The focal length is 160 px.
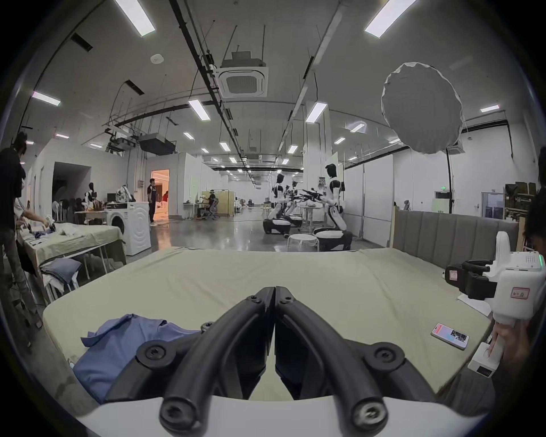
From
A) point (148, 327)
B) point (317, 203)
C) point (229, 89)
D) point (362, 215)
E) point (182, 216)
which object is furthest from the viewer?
point (182, 216)

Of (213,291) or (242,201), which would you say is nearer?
(213,291)

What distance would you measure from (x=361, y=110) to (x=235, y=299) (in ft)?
27.569

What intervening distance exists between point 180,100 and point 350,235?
24.741ft

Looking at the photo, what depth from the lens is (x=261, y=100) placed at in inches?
227.61

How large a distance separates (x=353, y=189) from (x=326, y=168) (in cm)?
151.7

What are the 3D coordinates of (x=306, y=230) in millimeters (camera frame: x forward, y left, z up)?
(4909, -1023, -329)

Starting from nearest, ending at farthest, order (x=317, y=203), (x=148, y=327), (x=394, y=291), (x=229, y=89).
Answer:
(x=148, y=327) < (x=394, y=291) < (x=229, y=89) < (x=317, y=203)

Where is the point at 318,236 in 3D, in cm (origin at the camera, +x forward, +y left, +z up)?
(271.5, -77.5, -30.3)

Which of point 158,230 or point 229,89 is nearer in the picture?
point 229,89

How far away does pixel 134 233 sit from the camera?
1.912 meters

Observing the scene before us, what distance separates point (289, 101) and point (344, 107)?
2.479 metres

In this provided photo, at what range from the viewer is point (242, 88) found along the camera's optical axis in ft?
8.724

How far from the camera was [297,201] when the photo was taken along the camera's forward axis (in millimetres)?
5303

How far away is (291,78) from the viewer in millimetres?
4210

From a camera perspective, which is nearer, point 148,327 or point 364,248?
point 148,327

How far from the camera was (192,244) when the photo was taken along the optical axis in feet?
10.145

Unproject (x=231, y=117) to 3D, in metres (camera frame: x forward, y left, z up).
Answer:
(6.959, 2.127, 5.121)

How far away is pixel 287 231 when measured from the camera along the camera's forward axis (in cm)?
414.8

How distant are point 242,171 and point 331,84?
19.150 ft

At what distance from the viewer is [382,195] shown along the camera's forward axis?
266.8cm

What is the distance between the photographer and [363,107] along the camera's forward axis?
531.7 cm

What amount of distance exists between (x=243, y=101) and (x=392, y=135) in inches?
315.71
